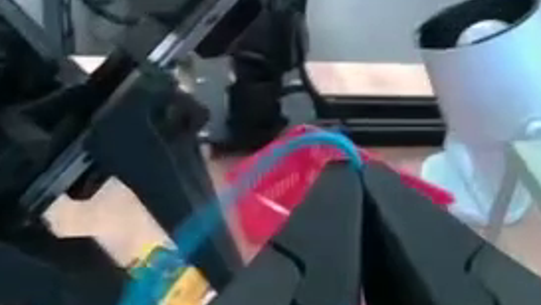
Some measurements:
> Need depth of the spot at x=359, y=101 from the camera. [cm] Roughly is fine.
~69 cm.
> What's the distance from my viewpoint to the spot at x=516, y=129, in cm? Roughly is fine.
~51 cm.
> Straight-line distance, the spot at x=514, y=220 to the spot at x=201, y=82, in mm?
~342 mm.
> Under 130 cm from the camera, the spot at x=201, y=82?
Yep.
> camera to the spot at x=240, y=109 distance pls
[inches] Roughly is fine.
~25 in.
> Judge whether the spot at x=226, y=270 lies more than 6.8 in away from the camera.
Yep.
